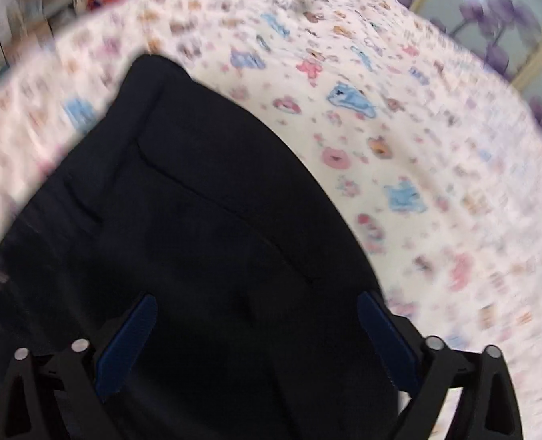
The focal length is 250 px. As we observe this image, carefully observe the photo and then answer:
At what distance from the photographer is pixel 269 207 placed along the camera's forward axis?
0.18 meters

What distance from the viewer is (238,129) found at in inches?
7.47

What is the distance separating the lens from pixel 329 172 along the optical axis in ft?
0.70

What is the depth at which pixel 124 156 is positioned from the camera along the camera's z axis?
0.18 metres

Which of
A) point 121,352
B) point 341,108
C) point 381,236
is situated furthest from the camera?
point 341,108

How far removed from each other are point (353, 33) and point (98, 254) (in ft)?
1.54

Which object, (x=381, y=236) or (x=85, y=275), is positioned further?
(x=381, y=236)

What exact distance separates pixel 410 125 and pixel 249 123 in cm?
21.1

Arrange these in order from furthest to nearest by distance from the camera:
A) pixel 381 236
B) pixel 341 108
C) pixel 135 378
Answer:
1. pixel 341 108
2. pixel 381 236
3. pixel 135 378

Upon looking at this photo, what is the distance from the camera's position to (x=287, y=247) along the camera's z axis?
0.17 m

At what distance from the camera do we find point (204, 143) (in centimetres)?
18.5

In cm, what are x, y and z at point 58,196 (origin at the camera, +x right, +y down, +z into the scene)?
(-18.3, -2.2, 15.3)

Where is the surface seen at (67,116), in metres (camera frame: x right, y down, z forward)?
(-0.219, -0.115, 0.180)

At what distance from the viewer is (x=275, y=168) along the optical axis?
0.18m

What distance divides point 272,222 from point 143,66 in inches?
8.46

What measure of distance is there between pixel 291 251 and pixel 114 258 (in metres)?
0.13

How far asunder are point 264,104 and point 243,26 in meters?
0.15

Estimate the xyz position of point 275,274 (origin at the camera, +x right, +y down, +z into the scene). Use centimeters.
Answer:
(0.4, 3.8, 16.9)

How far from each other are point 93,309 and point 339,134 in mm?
267

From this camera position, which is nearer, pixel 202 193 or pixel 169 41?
pixel 202 193

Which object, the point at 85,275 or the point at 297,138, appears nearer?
the point at 85,275

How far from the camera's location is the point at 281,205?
17.6cm

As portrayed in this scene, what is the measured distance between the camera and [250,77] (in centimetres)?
23.5
